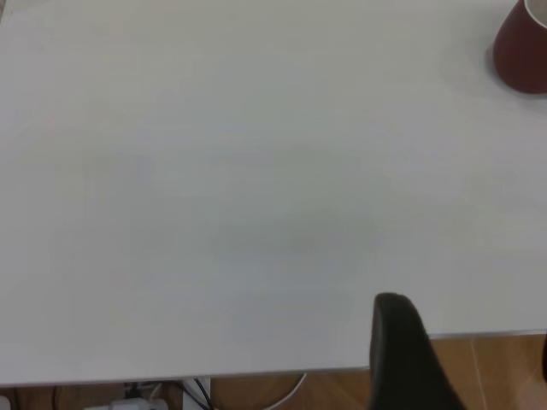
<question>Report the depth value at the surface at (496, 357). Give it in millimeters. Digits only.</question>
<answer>1256</answer>
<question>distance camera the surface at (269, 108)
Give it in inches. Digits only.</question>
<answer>21.5</answer>
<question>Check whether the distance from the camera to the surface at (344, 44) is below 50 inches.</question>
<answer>Yes.</answer>
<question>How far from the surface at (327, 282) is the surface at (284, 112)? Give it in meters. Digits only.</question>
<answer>0.188</answer>
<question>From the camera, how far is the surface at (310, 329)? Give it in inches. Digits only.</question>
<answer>17.7</answer>
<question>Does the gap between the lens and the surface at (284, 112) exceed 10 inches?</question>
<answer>Yes.</answer>
